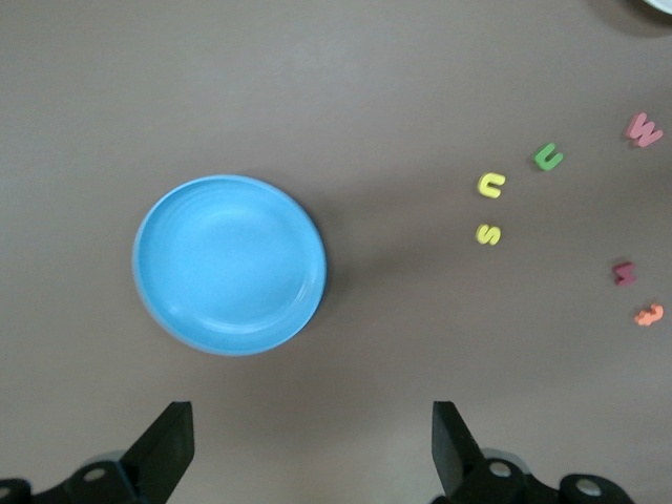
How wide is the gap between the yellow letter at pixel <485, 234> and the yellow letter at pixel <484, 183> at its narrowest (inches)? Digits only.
1.2

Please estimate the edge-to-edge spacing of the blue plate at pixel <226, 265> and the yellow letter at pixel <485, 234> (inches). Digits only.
6.6

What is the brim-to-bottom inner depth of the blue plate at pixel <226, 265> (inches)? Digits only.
0.8

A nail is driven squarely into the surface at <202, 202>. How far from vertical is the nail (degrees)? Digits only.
17

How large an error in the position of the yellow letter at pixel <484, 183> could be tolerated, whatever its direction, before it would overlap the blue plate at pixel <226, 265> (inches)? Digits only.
6.8

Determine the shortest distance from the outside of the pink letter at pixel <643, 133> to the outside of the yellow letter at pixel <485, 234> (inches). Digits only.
6.2

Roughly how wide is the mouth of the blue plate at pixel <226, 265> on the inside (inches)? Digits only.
7.4

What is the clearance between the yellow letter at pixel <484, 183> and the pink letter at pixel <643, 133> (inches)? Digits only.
5.2

